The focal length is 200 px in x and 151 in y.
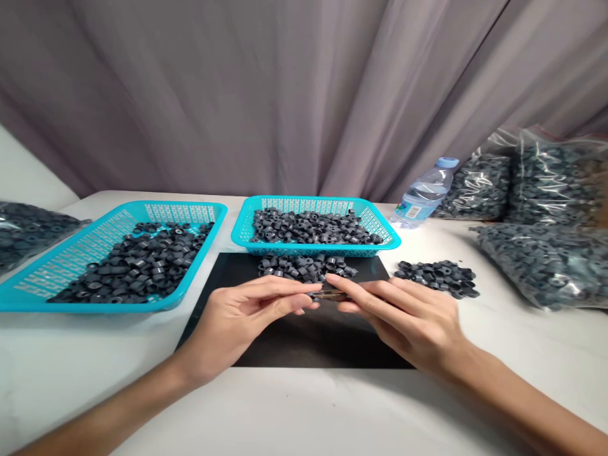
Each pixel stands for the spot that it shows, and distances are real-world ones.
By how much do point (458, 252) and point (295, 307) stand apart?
398mm

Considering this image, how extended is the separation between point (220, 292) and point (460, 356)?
0.218m

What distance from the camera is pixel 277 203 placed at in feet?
1.496

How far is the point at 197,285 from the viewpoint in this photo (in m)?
0.292

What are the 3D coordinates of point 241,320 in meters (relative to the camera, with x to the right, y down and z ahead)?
(-0.054, 0.106, 0.169)

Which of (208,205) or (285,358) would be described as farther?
(208,205)

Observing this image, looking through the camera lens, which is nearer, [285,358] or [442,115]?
[285,358]

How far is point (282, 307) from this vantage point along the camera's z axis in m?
0.184

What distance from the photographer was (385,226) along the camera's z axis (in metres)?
0.385

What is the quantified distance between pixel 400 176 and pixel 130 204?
0.609 meters

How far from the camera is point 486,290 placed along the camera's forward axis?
1.140 ft

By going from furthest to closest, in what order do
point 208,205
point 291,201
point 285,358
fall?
point 291,201, point 208,205, point 285,358

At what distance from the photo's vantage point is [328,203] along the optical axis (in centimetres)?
47.3

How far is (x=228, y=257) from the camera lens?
1.141 ft

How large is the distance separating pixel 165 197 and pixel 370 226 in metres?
0.536

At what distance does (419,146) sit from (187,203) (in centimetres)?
51.9

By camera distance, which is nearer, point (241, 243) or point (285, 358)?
point (285, 358)

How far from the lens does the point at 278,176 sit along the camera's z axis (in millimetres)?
511

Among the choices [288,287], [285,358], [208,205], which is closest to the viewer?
[288,287]

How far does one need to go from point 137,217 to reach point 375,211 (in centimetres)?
49.0

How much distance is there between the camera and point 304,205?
0.466 metres

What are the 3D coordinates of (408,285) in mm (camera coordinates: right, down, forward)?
(97, 71, 195)

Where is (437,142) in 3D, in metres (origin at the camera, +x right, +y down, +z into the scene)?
(0.281, -0.240, 0.449)
